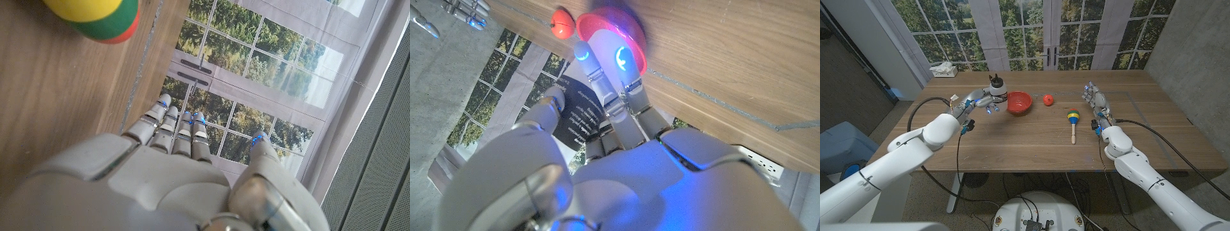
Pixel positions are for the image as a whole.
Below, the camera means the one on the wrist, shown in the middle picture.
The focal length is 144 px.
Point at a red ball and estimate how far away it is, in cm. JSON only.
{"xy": [562, 22], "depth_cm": 34.1}
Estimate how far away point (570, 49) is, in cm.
57.8
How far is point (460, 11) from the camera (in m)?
0.325
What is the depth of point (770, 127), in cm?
32.2
